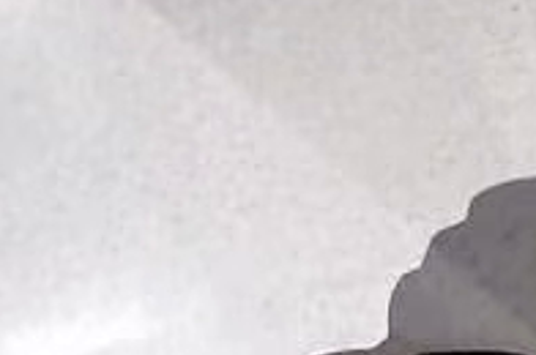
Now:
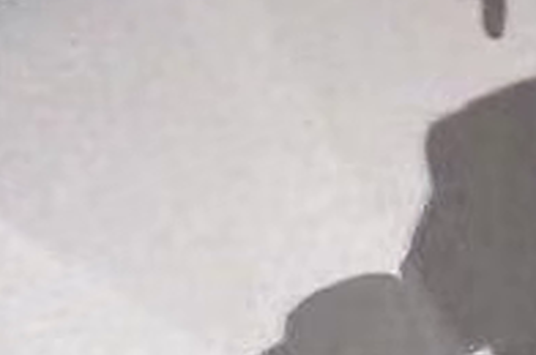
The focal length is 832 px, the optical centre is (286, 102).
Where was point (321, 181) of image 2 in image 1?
[522, 65]
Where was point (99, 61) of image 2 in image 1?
out of view
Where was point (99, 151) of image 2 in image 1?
[300, 0]
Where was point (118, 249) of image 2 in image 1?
[308, 97]
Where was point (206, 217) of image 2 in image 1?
[398, 81]
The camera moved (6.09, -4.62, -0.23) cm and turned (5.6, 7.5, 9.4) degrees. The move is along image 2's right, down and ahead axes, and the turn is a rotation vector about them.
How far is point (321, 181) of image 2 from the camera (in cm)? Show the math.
Same point in image 1: (522, 65)
Lens distortion: small
Without the rotation = (522, 65) rotated by (-5.6, -7.5, -9.4) degrees = (406, 118)
Parallax in x = 406 - 321 = 85 px
Pixels from centre = 406 - 286 = 120 px
Depth = (focal length * move right - pixels from centre * move ahead) / parallax = (832 * 6.09 - 120 * (-0.23)) / 85 = (5066.88 - (-27.6)) / 85 = 5094.48 / 85 = 59.9 cm
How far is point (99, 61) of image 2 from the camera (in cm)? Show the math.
Same point in image 1: out of view, so can't triangulate
Estimated depth ~ 65.3 cm
